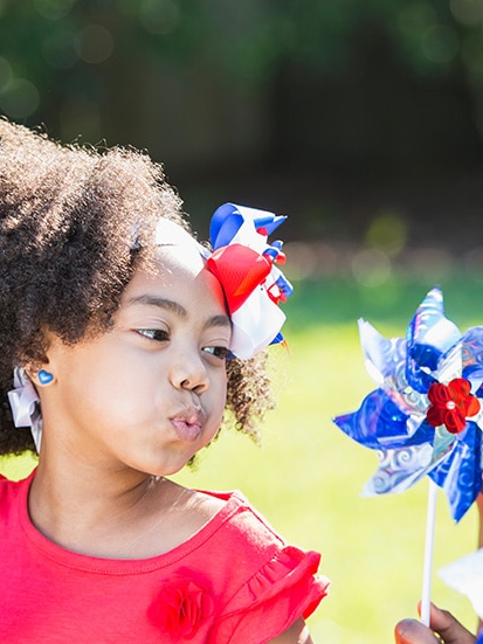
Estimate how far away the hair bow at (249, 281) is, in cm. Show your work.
Edge pixels: (232, 203), (248, 360)
Real span ≈ 26.9 cm
Span in pixels = √((248 - 232)² + (360 - 203)²) = 158 px
Focal length ≈ 1540 px
Distance from the camera = focal length × real span / span in pixels = 1540 × 26.9 / 158 = 262.2 cm
